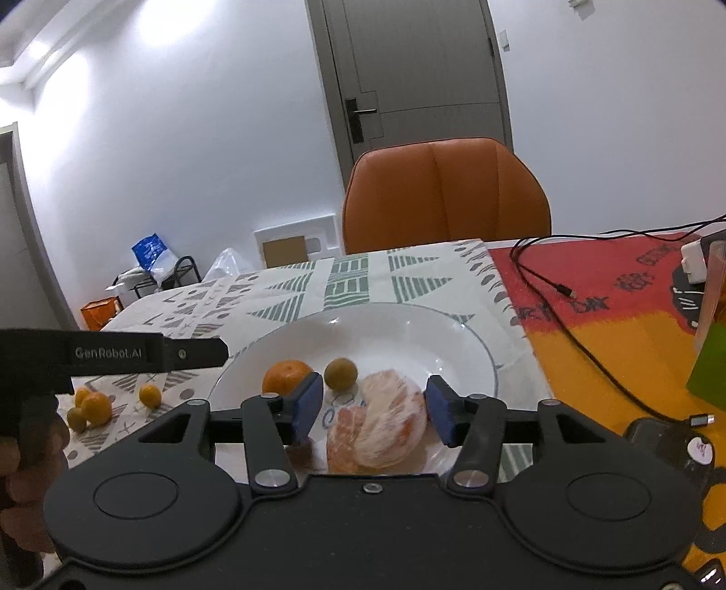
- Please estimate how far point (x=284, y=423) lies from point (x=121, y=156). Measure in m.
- Roughly 2.312 m in a straight line.
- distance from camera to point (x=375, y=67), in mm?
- 1356 mm, roughly.
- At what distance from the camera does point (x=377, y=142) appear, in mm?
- Roughly 1531 mm.
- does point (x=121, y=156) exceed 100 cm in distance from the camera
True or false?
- True
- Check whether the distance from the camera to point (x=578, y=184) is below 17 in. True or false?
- False
